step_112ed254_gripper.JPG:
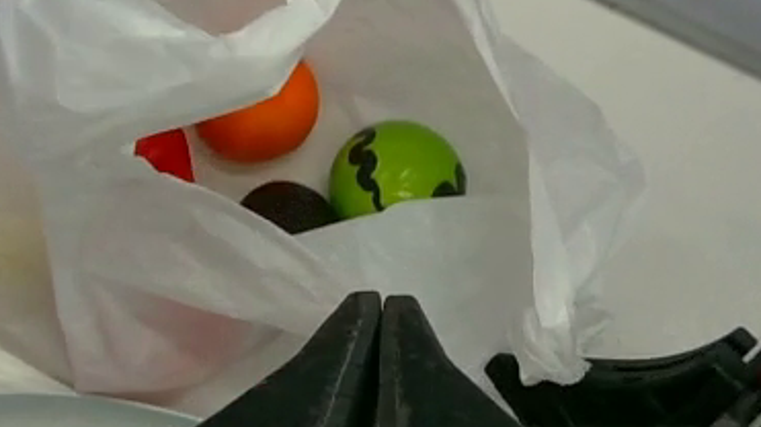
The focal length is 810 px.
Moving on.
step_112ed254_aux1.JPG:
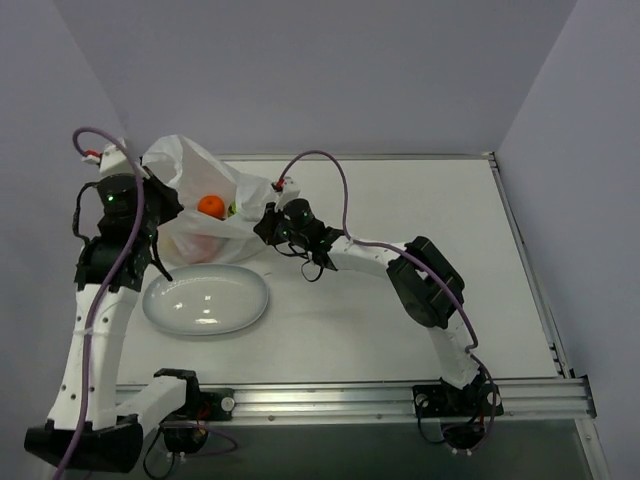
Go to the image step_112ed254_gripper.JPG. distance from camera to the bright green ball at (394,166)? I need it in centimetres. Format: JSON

{"result_cm": 46.6}

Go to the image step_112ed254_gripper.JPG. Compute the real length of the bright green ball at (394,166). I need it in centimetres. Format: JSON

{"result_cm": 7.7}

